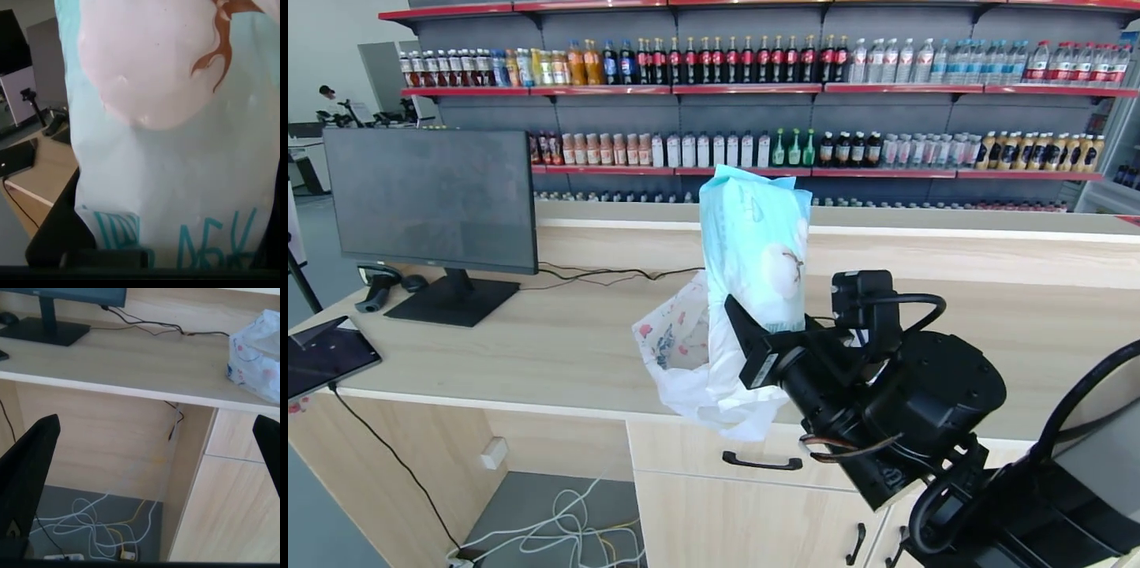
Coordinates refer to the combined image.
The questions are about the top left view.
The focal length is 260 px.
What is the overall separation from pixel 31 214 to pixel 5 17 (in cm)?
277.5

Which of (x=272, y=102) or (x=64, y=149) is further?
(x=64, y=149)

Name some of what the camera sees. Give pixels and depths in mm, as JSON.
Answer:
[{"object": "pack", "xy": [176, 132], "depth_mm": 61}]

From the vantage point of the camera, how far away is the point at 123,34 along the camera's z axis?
58 mm

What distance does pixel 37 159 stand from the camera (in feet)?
2.561

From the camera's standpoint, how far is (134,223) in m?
0.070

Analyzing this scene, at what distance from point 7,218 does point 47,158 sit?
5.131ft

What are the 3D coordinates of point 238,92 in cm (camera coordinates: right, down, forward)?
(2.4, -1.1, 6.0)

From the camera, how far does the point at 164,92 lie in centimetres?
5.8

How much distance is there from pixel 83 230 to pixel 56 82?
81.8 cm

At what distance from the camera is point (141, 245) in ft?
0.231

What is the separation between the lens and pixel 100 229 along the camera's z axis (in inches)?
2.96

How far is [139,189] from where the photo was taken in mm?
65

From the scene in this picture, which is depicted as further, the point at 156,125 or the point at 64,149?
the point at 64,149

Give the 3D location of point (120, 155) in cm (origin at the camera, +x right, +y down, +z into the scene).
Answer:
(-0.5, 0.4, 6.5)

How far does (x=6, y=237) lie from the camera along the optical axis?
1.847m

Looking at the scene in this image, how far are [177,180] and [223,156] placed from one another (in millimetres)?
13

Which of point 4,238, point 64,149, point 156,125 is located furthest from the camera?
point 4,238
